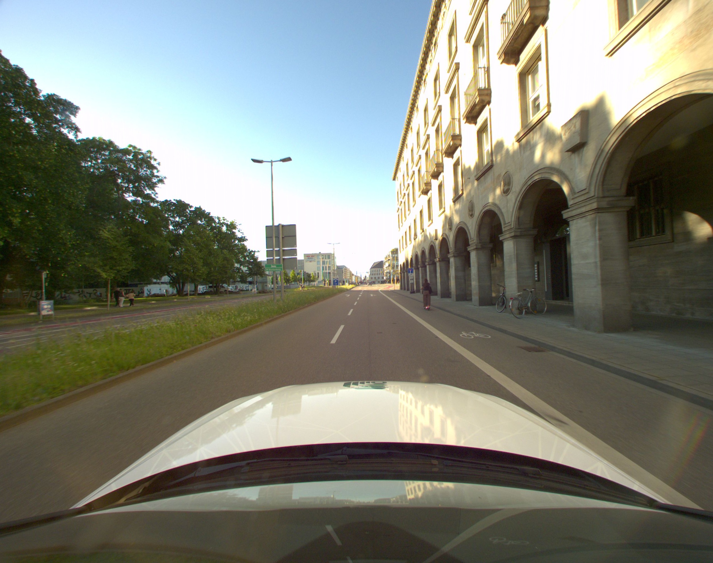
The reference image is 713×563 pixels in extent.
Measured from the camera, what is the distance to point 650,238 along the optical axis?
862 cm

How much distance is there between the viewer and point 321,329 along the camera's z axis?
8.79 meters

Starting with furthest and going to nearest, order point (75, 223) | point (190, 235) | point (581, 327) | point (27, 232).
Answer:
point (190, 235) → point (75, 223) → point (27, 232) → point (581, 327)

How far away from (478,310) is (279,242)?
39.8ft

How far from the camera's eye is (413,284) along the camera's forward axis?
3582 cm

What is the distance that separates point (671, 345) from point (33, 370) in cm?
1068

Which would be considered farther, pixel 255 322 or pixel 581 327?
pixel 255 322

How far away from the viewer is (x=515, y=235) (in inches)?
402

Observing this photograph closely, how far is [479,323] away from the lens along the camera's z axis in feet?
31.2

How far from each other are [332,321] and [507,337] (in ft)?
20.3

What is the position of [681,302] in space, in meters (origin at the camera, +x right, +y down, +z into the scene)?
(9.38, 0.66, 7.82)

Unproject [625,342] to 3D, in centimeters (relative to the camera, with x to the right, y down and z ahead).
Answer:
(548, 129, 554)

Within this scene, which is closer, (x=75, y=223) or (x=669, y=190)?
(x=669, y=190)

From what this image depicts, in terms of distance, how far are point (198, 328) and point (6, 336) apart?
913 cm

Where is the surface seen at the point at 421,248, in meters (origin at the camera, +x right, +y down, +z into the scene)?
(6.25, -3.26, 27.84)

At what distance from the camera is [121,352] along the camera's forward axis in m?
4.90

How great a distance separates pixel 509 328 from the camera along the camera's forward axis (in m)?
7.89

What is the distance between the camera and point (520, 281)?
33.6 feet

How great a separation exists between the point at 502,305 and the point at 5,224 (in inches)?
1176

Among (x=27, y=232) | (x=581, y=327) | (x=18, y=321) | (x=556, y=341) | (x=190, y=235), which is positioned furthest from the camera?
(x=190, y=235)

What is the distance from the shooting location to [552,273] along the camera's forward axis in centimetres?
1298

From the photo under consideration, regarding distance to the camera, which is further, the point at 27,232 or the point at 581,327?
the point at 27,232

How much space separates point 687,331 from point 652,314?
2989mm
